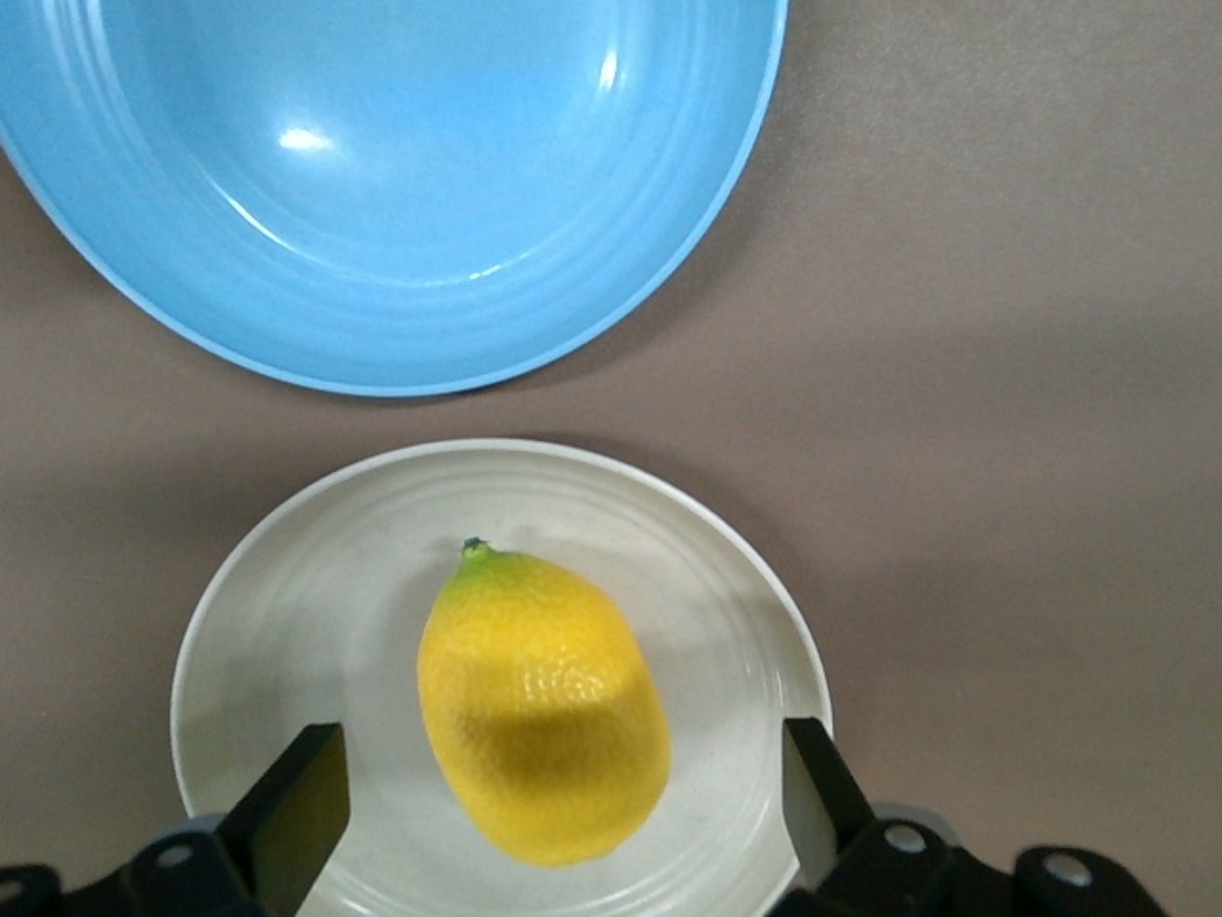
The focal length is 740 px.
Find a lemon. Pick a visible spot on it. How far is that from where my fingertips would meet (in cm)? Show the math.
Where the fingertips would meet: pixel (567, 730), depth ≈ 16.4 cm
Lemon: pixel (541, 705), depth ≈ 17.3 cm
Forward = object depth − fingertip depth = 17.3 − 16.4 = 0.9 cm
Right of the fingertips ≈ -0.7 cm
Down from the fingertips ≈ -0.2 cm
Distance = √(forward² + right² + down²) = √(0.9² + (-0.7)² + (-0.2)²) = 1.2 cm
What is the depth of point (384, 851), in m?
0.23
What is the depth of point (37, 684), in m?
0.24
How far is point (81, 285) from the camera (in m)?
0.21
